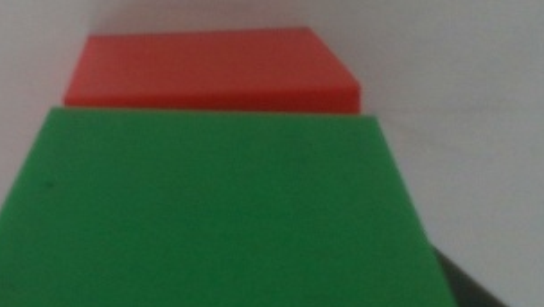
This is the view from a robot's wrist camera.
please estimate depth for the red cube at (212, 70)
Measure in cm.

15.4 cm

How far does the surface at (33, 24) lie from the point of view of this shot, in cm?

17.3 cm

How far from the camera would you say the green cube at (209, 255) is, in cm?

9.3 cm

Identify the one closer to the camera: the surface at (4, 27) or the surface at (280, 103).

The surface at (280, 103)

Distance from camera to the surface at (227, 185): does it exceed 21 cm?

No

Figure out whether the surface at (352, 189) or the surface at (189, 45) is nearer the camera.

The surface at (352, 189)

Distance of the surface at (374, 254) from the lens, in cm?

9.8 cm

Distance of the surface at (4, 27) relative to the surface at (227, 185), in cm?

8.8 cm

